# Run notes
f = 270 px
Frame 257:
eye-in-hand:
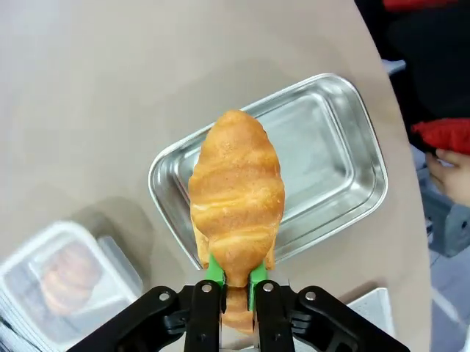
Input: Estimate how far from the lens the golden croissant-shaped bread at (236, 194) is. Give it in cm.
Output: about 11.7 cm
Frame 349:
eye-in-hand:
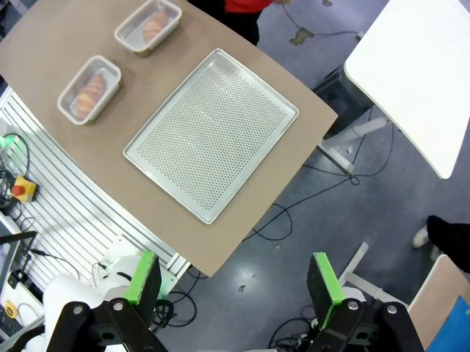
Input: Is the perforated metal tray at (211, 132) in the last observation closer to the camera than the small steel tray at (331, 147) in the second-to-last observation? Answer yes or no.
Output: no
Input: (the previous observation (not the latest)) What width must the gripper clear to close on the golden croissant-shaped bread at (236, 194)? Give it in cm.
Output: about 4.1 cm
